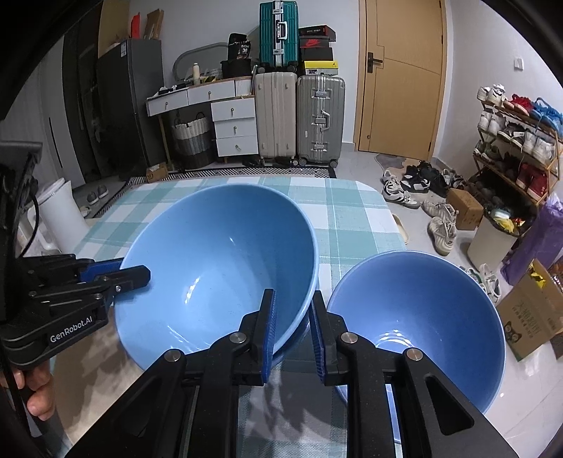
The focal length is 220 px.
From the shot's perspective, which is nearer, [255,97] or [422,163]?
[255,97]

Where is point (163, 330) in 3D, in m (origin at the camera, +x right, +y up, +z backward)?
(-0.119, -0.081, -0.163)

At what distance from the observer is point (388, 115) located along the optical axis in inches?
79.24

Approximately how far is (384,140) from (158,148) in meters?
2.602

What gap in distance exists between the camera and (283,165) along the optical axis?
6.065 feet

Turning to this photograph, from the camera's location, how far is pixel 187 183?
20.64 inches

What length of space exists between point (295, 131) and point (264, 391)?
6.063 feet

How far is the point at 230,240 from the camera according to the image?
23.1 centimetres

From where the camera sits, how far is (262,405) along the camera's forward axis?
0.180m

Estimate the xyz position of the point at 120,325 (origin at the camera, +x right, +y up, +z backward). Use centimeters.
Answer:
(-14.0, -6.7, -12.5)

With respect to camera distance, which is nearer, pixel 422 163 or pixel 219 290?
pixel 219 290

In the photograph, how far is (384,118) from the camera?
204.9 centimetres

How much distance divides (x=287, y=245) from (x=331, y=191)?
34.1cm

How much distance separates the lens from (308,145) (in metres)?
1.720

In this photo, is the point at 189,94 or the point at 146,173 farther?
the point at 146,173

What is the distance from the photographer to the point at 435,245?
1.047m

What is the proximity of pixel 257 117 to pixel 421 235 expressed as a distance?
1.558m
